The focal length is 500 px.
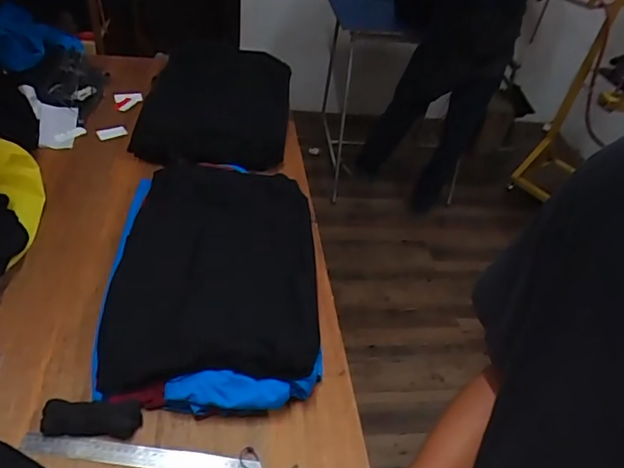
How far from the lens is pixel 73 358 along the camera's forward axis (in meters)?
0.778

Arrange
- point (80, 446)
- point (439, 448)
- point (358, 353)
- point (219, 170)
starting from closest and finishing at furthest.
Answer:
point (439, 448) → point (80, 446) → point (219, 170) → point (358, 353)

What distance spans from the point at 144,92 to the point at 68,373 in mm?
867

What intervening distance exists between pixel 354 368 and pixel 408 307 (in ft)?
1.291

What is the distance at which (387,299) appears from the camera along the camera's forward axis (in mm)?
2027

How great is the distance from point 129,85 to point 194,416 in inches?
41.23

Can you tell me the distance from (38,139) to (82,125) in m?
0.110

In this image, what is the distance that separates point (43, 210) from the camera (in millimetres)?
982

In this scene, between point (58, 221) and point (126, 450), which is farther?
point (58, 221)

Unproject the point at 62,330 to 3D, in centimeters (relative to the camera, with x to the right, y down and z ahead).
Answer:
(-40.5, 15.7, 81.1)

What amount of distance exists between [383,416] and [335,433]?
94.6 centimetres

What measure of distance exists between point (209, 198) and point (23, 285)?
0.379 m

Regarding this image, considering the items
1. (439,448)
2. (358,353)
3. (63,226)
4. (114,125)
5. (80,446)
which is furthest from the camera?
(358,353)

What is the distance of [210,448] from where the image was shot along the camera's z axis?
27.99 inches

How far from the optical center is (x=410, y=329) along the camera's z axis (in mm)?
1945

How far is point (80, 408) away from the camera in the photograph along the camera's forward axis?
2.313 ft

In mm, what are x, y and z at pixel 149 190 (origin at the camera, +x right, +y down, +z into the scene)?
(-348, -94, 1067)

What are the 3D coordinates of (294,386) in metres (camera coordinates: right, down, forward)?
(-0.026, 0.229, 0.752)

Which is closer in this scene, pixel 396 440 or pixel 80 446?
pixel 80 446

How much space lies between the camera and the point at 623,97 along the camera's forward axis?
1.853 meters

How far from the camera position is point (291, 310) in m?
0.894

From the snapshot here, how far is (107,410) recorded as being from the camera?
707mm

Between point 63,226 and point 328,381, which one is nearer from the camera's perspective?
point 328,381
